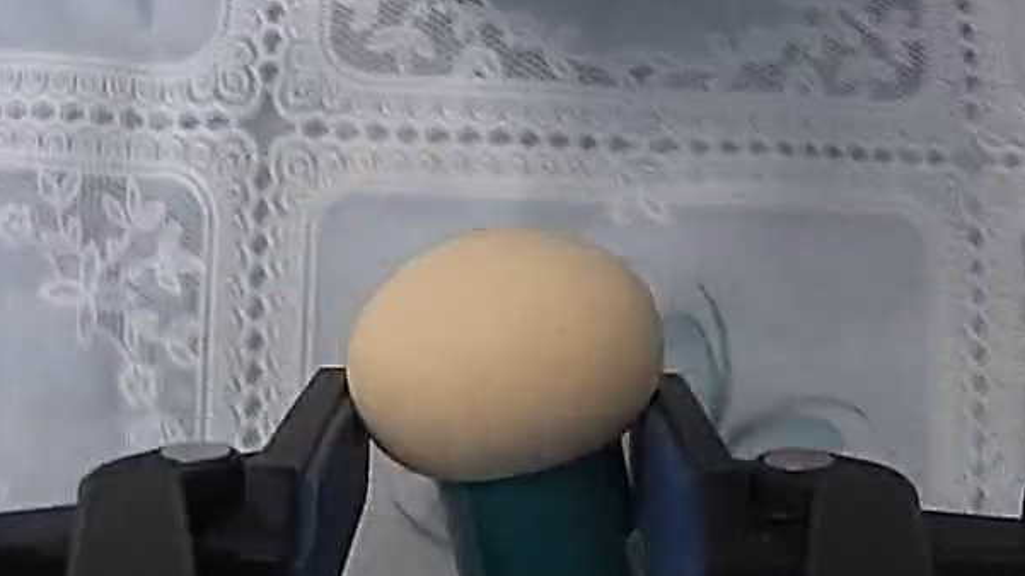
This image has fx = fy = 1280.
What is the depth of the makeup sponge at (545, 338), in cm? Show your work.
Real size ≈ 3.6 cm
Edges: (351, 394), (656, 307)
Apparent size = √((656 − 351)² + (394 − 307)²) = 317 px
Depth = focal length × real size ÷ apparent size = 1280 × 3.6 ÷ 317 = 14.5 cm
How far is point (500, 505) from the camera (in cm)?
14.4
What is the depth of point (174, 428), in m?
0.198
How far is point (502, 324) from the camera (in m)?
0.139
